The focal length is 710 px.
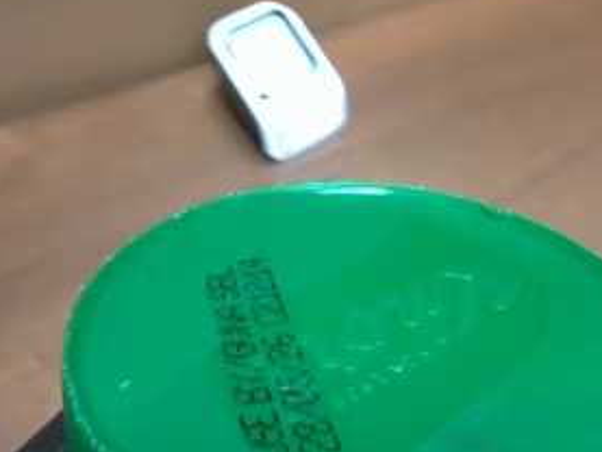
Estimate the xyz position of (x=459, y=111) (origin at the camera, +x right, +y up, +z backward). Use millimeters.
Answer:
(166, 120, -725)

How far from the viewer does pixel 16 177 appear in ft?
2.244

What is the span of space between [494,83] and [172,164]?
349 millimetres

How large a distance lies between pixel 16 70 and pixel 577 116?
0.563m

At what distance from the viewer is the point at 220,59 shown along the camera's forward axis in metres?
0.649

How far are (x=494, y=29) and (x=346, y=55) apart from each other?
177 millimetres

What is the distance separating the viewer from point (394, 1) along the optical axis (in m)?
0.797

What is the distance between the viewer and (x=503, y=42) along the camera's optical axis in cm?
77.8

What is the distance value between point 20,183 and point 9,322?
0.142 m

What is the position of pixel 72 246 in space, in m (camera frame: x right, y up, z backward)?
(-0.203, -0.018, -0.647)

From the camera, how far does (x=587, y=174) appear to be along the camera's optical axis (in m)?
0.684

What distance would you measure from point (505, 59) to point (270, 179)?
0.991ft

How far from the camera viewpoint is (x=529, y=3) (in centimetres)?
81.1

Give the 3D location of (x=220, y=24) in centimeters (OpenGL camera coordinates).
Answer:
(-7.5, 18.9, -65.8)

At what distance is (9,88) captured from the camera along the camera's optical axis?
69.0 centimetres

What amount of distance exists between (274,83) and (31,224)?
0.256 m

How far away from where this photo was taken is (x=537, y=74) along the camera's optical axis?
753 mm

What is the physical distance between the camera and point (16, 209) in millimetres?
666
